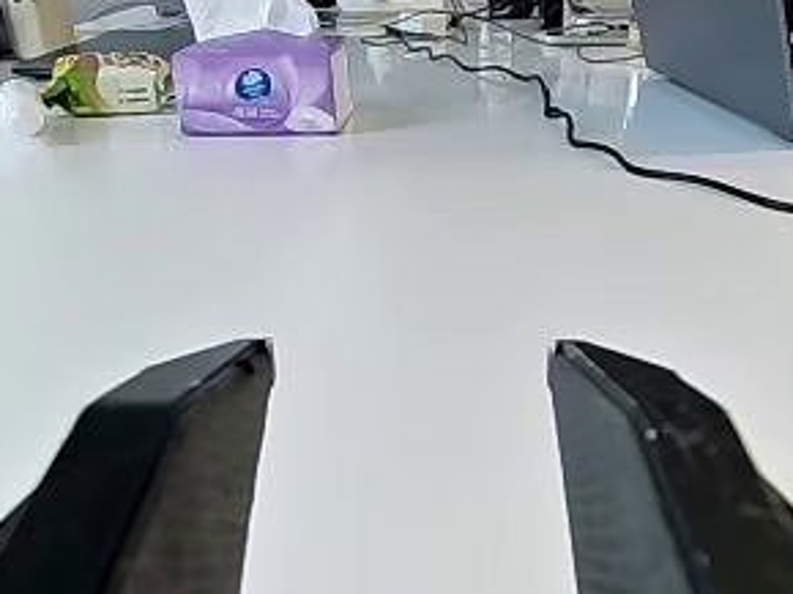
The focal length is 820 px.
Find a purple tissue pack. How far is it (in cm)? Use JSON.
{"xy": [255, 83], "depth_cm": 59.5}
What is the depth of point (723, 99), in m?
0.666
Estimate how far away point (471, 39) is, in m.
1.079
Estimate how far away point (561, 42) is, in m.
1.036
